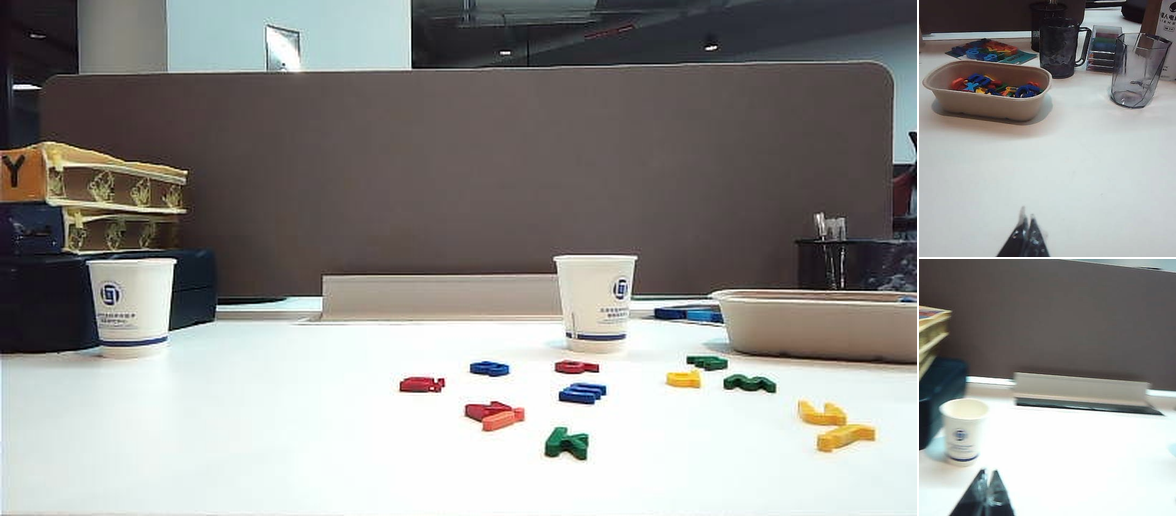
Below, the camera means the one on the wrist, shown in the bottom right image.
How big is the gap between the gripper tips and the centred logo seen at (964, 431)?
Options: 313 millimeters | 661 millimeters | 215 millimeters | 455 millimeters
313 millimeters
